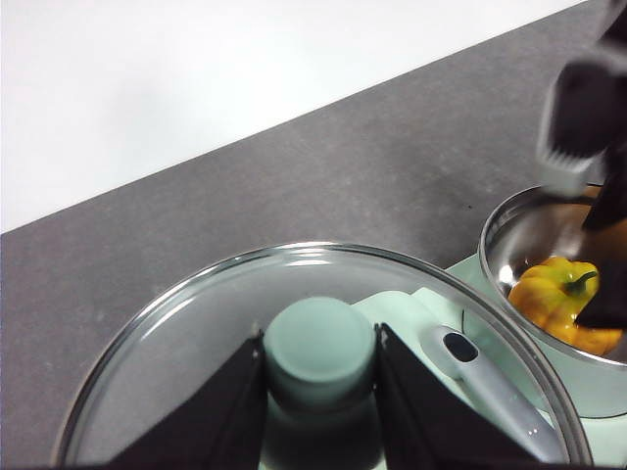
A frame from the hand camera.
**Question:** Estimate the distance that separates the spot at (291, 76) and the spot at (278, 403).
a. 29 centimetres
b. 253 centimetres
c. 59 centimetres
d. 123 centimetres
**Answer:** c

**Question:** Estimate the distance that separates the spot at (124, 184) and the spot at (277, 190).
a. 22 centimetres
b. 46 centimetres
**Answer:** a

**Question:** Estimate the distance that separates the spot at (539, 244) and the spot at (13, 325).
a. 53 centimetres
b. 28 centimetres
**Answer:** a

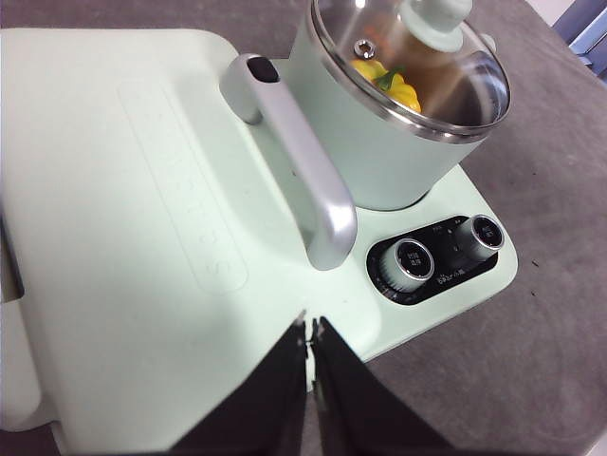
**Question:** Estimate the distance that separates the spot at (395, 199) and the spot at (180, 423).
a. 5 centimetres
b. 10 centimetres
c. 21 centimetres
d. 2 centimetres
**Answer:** c

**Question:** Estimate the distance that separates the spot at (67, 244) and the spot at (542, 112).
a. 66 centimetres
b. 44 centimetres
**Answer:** a

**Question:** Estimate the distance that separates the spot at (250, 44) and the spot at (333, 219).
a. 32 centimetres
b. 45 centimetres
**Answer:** a

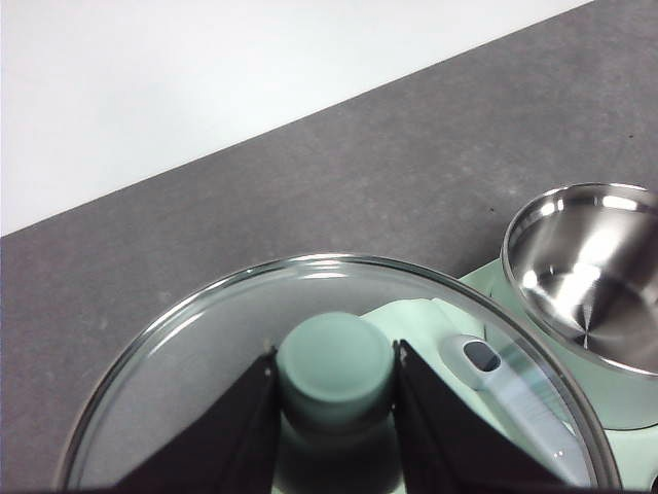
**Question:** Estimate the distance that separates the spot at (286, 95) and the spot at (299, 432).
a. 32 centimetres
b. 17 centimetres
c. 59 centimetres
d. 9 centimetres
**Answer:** c

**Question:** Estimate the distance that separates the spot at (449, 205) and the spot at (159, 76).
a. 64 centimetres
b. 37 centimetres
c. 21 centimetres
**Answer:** b

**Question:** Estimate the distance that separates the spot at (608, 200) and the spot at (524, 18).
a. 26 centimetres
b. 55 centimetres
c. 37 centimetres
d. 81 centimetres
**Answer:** b

